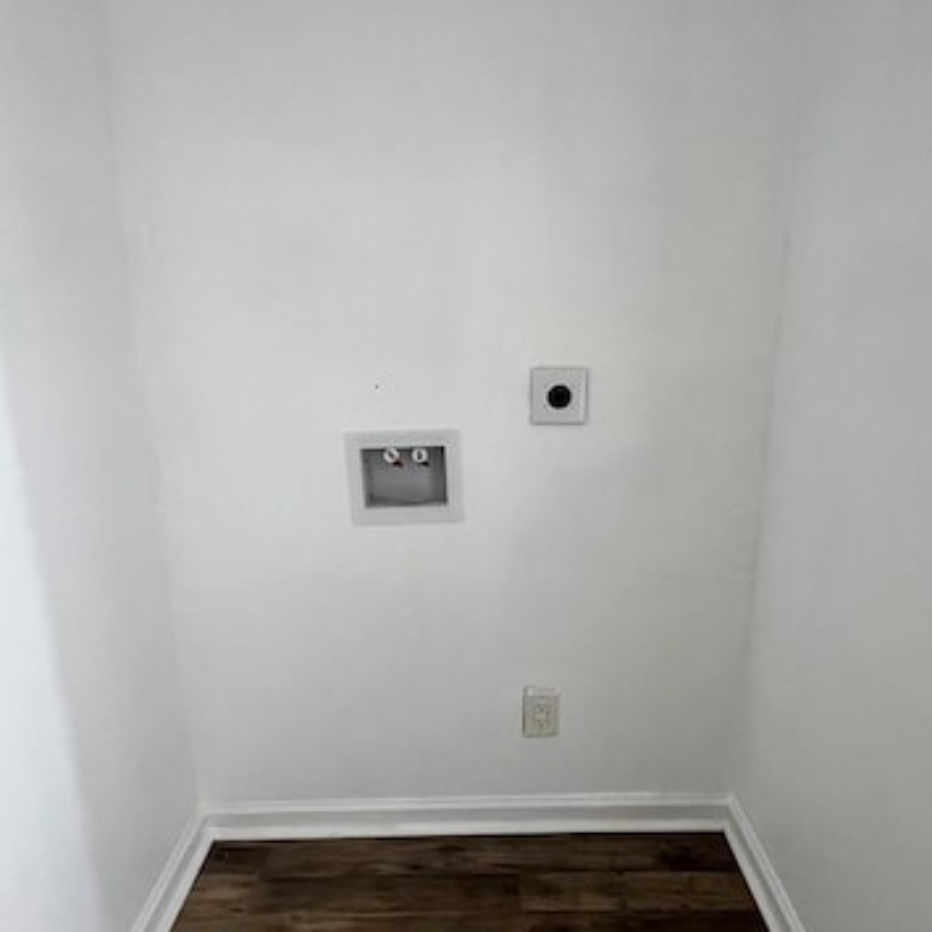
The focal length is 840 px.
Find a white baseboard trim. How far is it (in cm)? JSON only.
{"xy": [466, 815], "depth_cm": 186.9}
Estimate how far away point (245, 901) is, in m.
1.701
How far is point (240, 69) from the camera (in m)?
1.486
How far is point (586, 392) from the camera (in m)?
1.623
